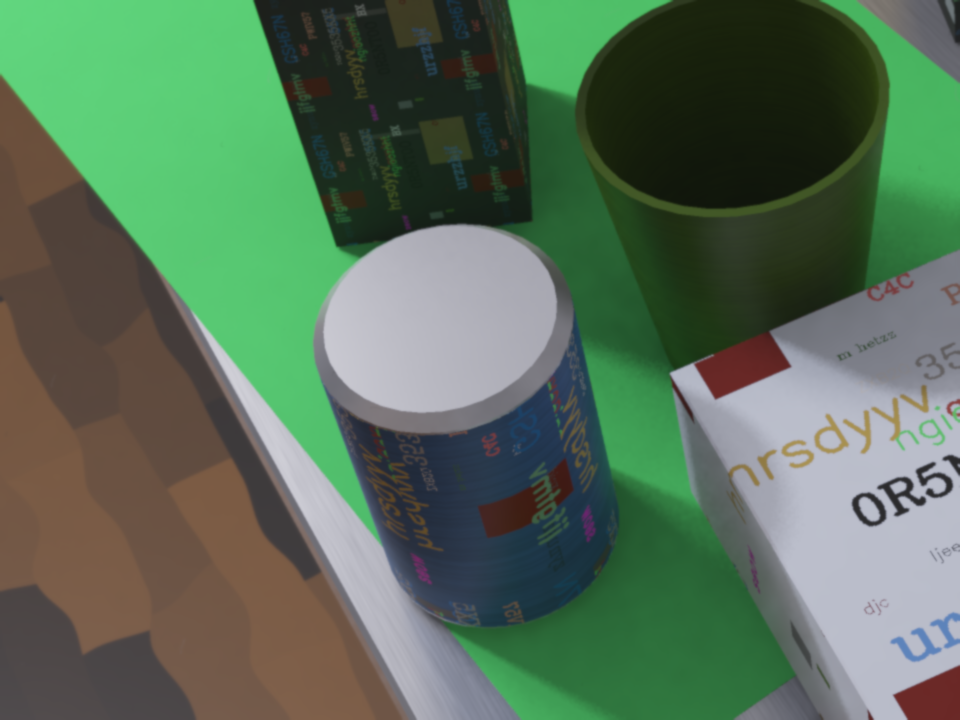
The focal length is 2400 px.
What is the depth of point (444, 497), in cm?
67.2
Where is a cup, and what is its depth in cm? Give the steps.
Pixel: (733, 145)
Edges: (609, 211), (888, 98)
Span in the image = √((888 - 609)² + (211 - 98)²) = 301 px
Actual span ≈ 8.7 cm
Depth = focal length · actual span / span in the image = 2400 · 8.7 / 301 = 69.4 cm
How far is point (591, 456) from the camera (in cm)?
69.7
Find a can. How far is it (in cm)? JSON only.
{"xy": [471, 423], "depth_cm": 64.6}
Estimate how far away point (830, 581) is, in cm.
64.8
